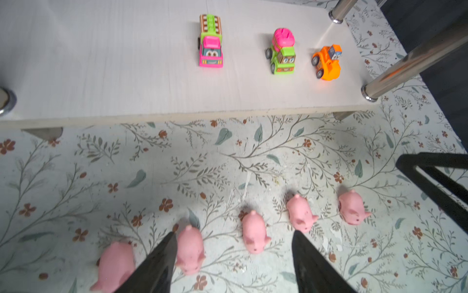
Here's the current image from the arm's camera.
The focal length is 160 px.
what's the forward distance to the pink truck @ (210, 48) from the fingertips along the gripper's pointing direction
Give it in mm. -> 157 millimetres
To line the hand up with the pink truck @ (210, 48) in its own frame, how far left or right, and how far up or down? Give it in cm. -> Left 2.5 centimetres and up 9.7 centimetres
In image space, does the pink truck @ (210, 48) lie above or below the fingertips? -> Above
